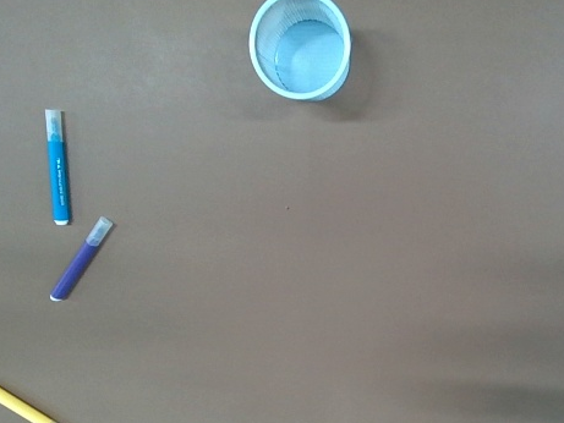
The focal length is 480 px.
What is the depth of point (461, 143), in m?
0.525
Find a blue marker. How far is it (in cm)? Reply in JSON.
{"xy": [58, 165], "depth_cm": 55.1}
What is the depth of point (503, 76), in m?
0.503
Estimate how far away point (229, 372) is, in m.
0.628
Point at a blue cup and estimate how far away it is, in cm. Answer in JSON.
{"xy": [301, 45], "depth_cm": 50.2}
